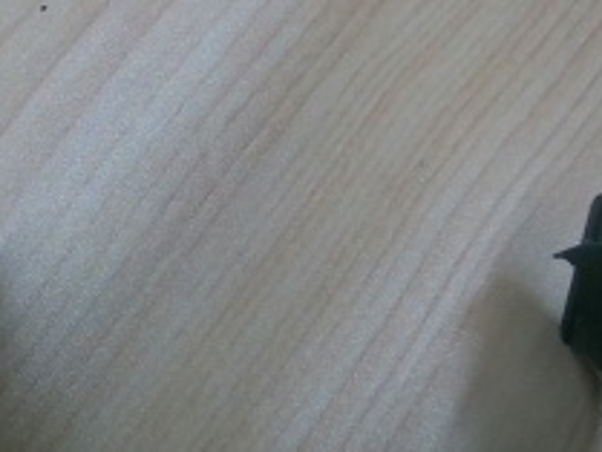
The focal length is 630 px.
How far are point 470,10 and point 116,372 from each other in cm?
9.2

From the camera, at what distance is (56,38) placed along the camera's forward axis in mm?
109

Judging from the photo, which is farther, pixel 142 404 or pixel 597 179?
pixel 597 179

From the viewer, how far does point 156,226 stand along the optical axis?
98 mm

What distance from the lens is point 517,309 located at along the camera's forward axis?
0.335ft

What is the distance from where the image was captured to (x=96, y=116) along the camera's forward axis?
104 millimetres

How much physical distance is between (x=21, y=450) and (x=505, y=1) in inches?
4.56

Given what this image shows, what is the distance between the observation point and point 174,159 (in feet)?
0.337

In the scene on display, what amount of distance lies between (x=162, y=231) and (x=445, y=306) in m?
0.045

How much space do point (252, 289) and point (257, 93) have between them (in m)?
0.036

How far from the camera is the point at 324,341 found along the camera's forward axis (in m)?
0.095

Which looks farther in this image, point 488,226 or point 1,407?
point 488,226

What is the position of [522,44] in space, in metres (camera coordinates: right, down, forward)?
(0.040, -0.034, 0.122)

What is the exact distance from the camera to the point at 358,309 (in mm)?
98

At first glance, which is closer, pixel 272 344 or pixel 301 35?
pixel 272 344

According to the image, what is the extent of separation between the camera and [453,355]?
98 mm

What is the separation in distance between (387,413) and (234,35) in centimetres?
7.0

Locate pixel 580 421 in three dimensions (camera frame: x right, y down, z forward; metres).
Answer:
(0.040, 0.029, 0.097)

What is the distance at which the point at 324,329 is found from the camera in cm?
9.6

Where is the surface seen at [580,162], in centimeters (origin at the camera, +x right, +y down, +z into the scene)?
(4.7, -1.1, 11.4)
